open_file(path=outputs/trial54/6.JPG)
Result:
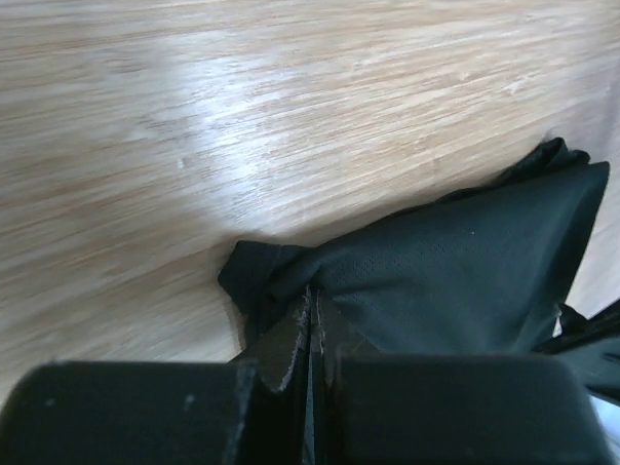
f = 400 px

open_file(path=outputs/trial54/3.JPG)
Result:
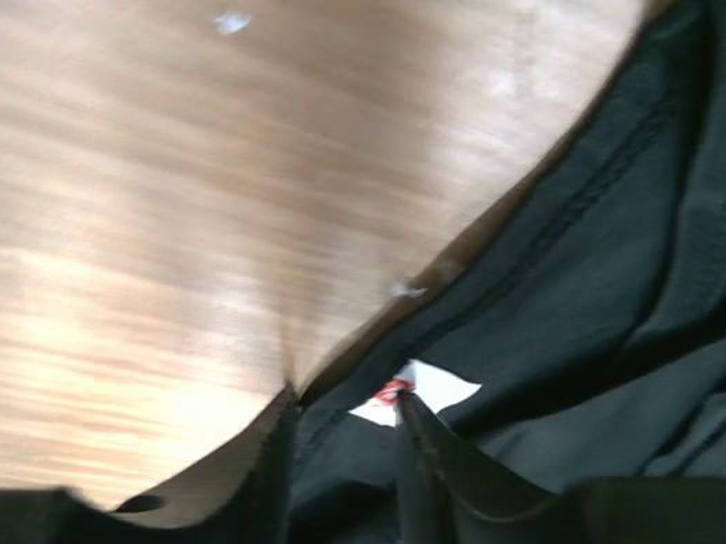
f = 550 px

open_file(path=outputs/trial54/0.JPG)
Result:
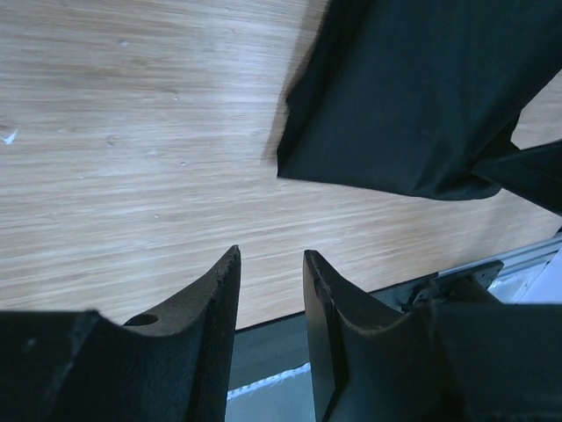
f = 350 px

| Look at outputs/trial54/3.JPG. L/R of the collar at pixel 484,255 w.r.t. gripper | right |
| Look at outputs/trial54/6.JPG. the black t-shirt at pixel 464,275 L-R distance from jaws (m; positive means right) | 0.074 |
